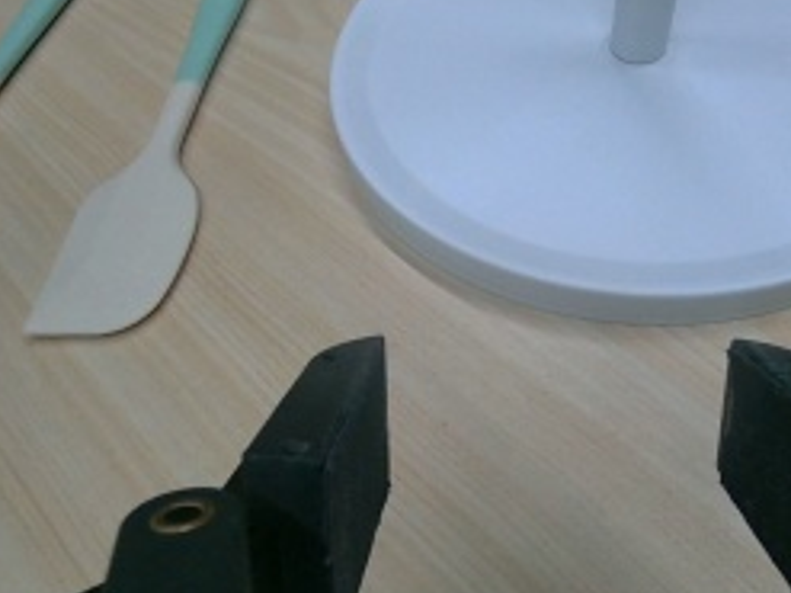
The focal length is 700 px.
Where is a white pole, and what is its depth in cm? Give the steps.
Pixel: (635, 36)
Edges: (617, 4), (670, 15)
Size in the image = √((670 - 617)² + (15 - 4)²) = 54 px
True size ≈ 1.7 cm
Distance = focal length · true size / size in the image = 700 · 1.7 / 54 = 22.0 cm
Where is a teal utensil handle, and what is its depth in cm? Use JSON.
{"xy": [27, 33], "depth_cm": 27.0}
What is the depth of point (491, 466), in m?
0.169
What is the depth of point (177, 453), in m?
0.176
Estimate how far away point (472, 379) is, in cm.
18.2
